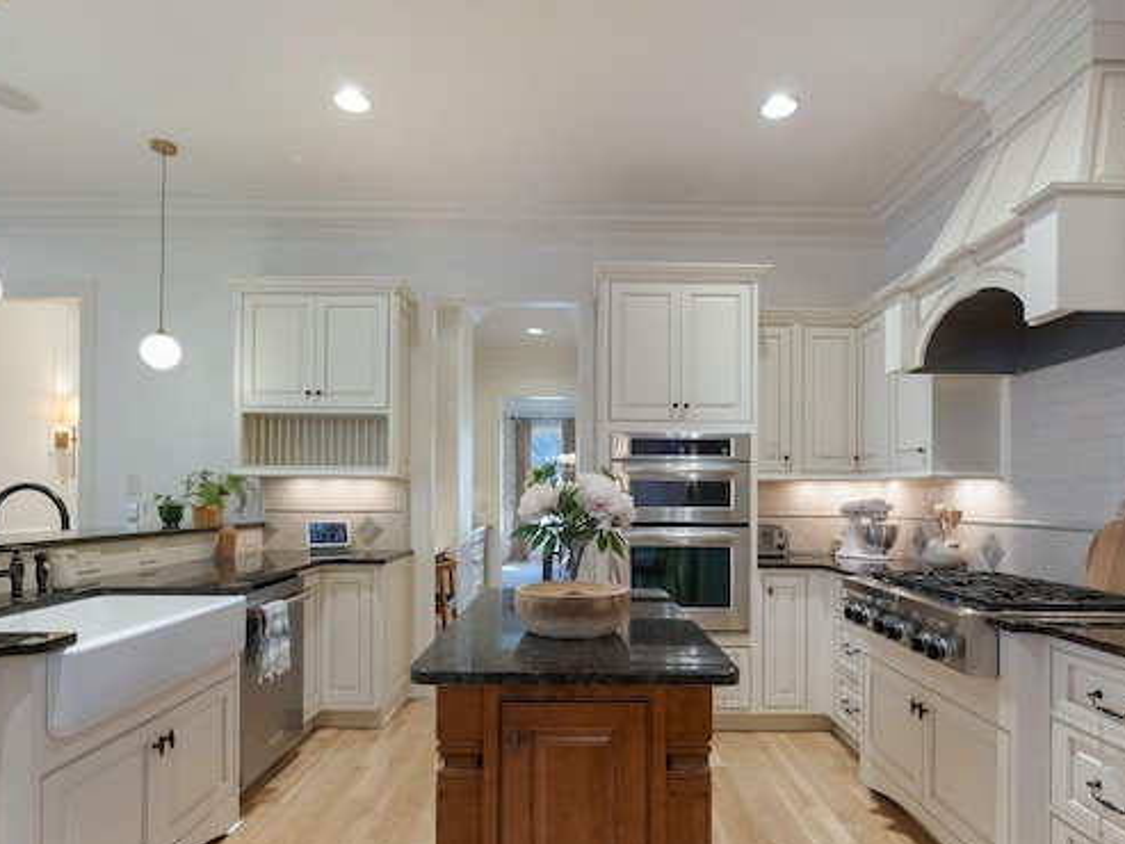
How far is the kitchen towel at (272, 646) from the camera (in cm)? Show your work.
Edges: (272, 600), (274, 680)
Physical size ≈ 33.7 cm
Size in the image = √((274 − 272)² + (680 − 600)²) = 80 px
Focal length ≈ 650 px
Depth = focal length × physical size / size in the image = 650 × 33.7 / 80 = 273.8 cm
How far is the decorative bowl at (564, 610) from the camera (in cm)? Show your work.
Edges: (513, 610), (628, 610)
Physical size ≈ 29.1 cm
Size in the image = 628 − 513 = 115 px
Depth = focal length × physical size / size in the image = 650 × 29.1 / 115 = 164.5 cm
